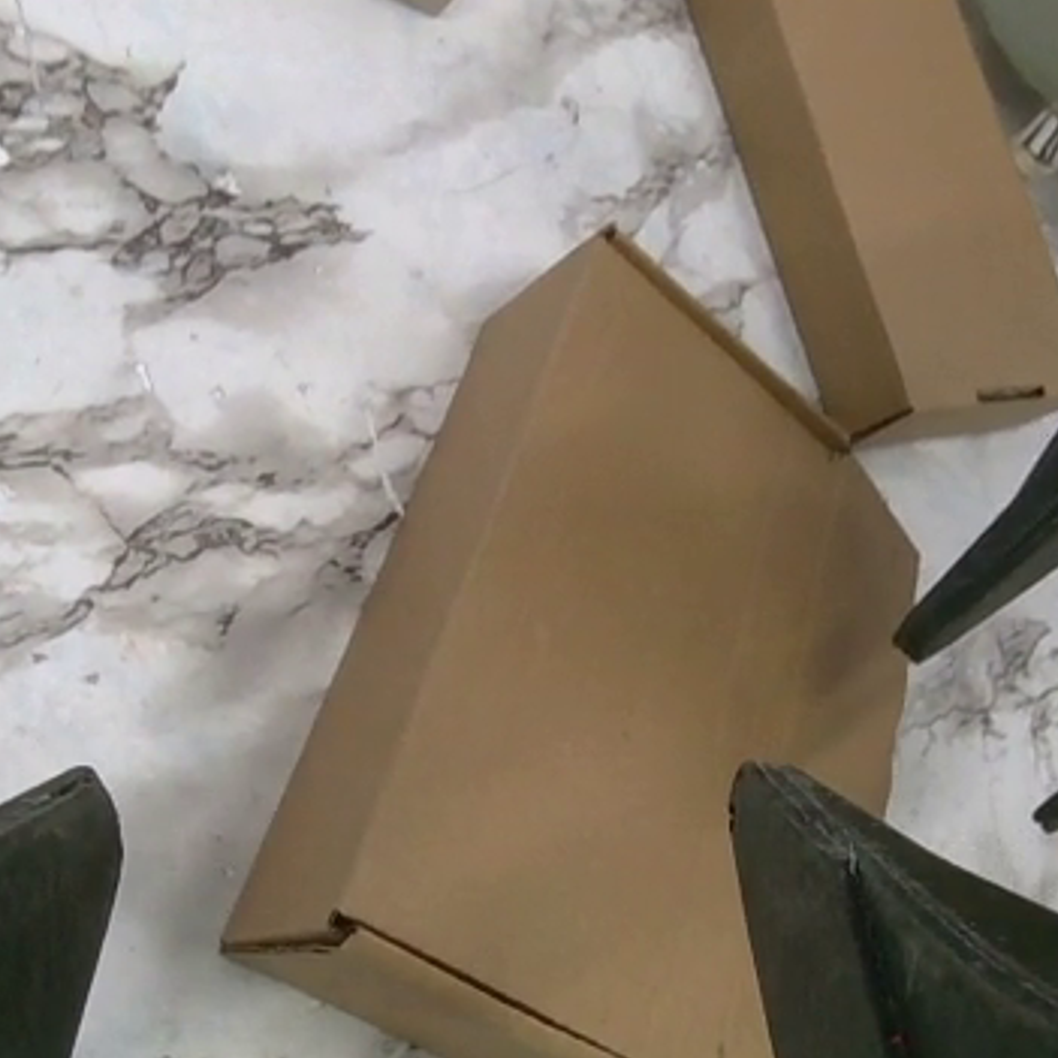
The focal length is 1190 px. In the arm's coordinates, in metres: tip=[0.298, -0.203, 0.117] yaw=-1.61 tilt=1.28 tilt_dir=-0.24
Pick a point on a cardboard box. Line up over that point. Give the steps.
Cardboard box: pixel (640, 592)
Spot straight below the gripper: (142, 889)
Error right in the image ≈ 0.086 m
Error up in the image ≈ 0.063 m
Image right, in the arm's axes = (cos(yaw), sin(yaw)) = (cos(-1.61), sin(-1.61)) = (-0.039, -0.999)
Image up, in the arm's axes = (-sin(yaw), cos(yaw)) = (0.999, -0.039)
Move = error right · image right + error up · image up = 0.086 · (-0.039, -0.999) + 0.063 · (0.999, -0.039) = (0.060, -0.088) m
Goal = tip + move = (0.298, -0.203) + (0.060, -0.088) = (0.358, -0.291) m
Distance to move = √(0.060² + (-0.088)²) = 0.107 m
Lined up before the move (within 0.02 m)? 0.107 ≥ 0.02, so no
